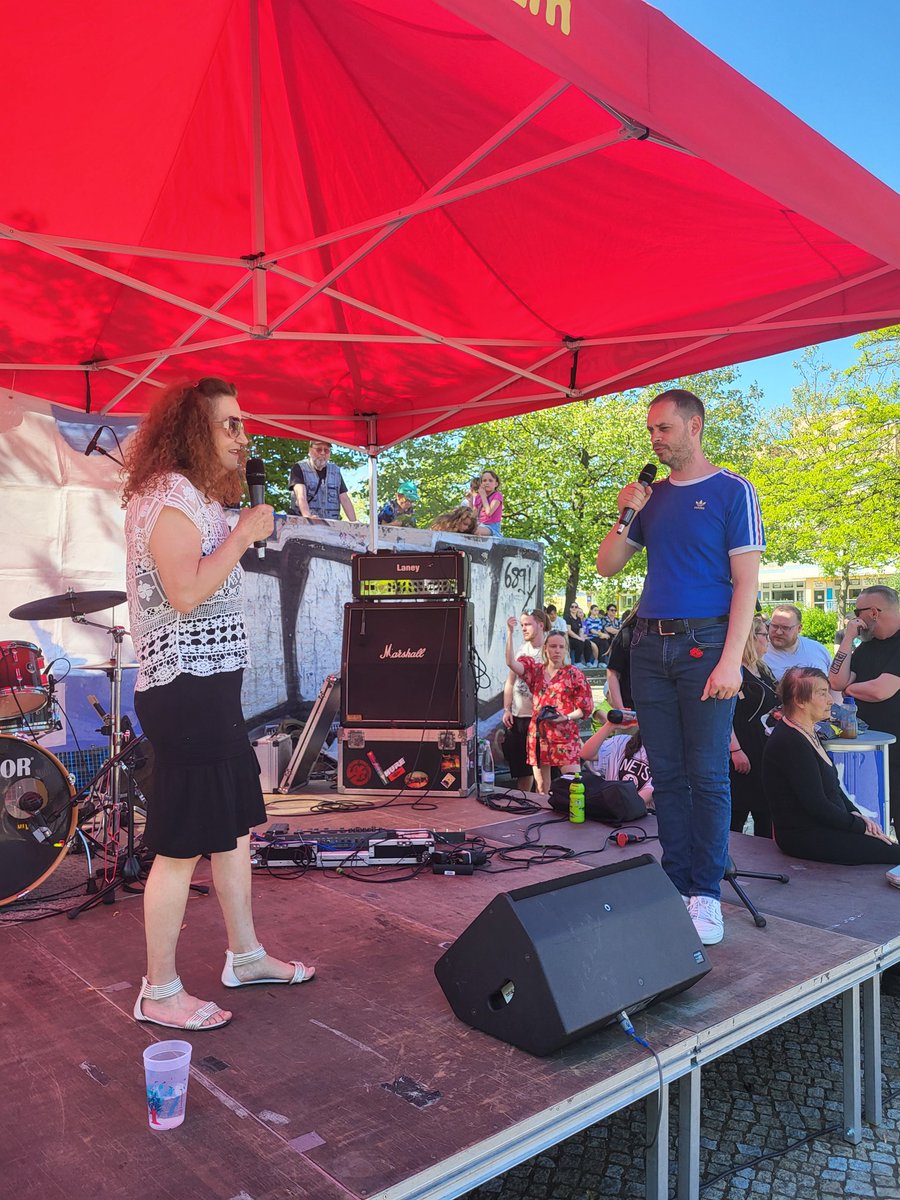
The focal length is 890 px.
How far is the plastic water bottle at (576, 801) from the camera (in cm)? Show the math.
Edges: (577, 773), (576, 823)
Real span ≈ 27.6 cm
Apparent span = √((577 - 576)² + (823 - 773)²) = 50 px
Distance from the camera = focal length · real span / apparent span = 890 · 27.6 / 50 = 491.3 cm
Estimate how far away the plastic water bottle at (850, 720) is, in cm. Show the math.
Edges: (848, 696), (850, 738)
Real span ≈ 21.3 cm
Apparent span = √((850 - 848)² + (738 - 696)²) = 42 px
Distance from the camera = focal length · real span / apparent span = 890 · 21.3 / 42 = 451.4 cm
